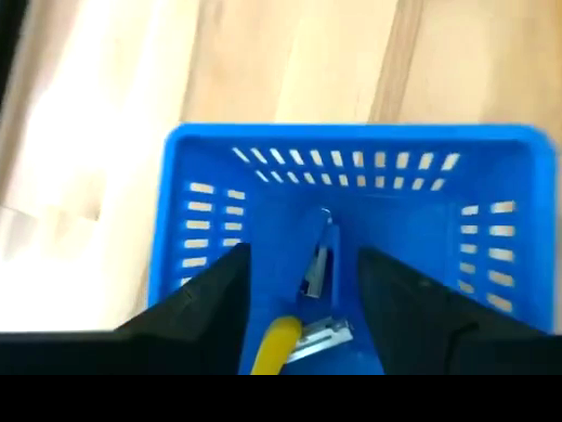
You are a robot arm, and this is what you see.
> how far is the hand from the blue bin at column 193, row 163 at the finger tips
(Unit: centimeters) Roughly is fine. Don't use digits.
five centimetres
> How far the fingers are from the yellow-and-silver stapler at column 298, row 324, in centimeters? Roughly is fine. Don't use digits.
five centimetres
